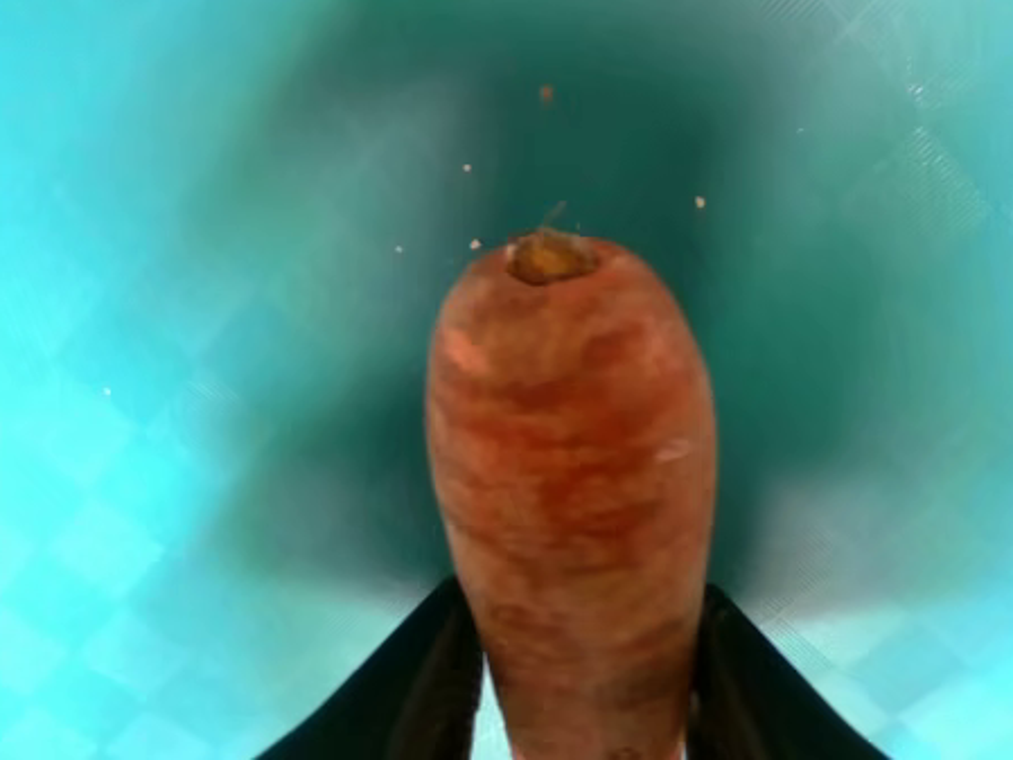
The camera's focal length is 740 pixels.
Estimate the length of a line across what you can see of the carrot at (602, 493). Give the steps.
Actual span ≈ 2.7 cm
Edge pixels: (438, 493), (714, 493)
Span in the image = 714 - 438 = 276 px
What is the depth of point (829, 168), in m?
0.075
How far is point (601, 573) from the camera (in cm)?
6.9
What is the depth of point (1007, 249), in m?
0.078
